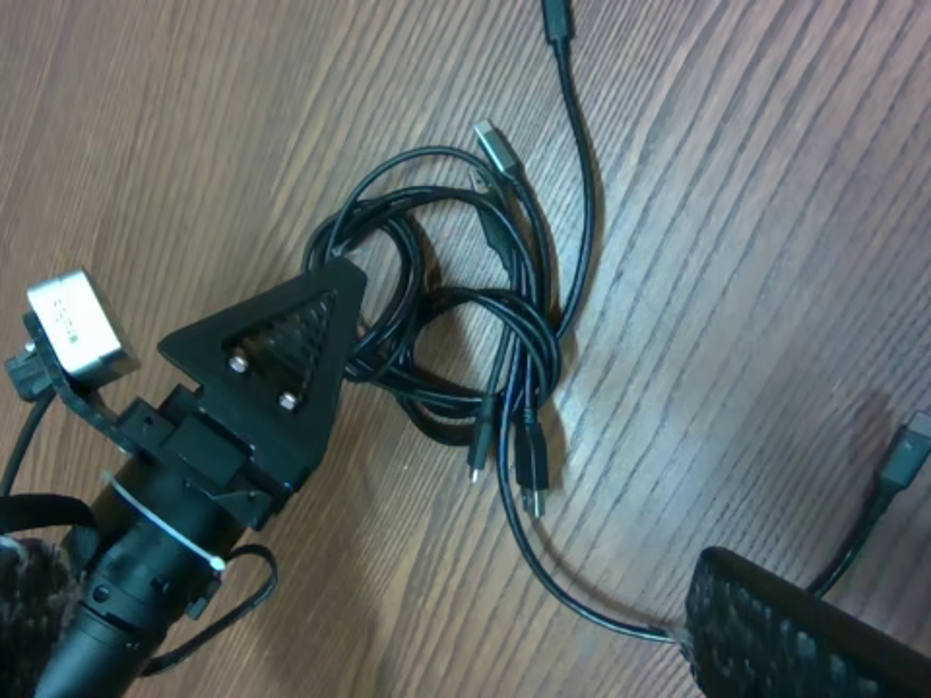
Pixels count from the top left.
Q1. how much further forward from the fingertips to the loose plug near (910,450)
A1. 4.7 inches

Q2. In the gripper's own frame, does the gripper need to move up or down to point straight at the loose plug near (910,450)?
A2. down

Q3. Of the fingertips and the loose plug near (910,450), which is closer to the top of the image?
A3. the loose plug near (910,450)

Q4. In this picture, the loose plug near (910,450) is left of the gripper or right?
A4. right

